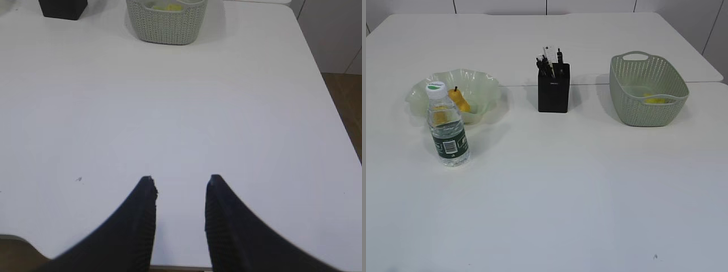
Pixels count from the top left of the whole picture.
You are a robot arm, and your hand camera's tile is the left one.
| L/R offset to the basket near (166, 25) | 1.4cm left |
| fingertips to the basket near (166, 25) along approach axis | 44.2cm |
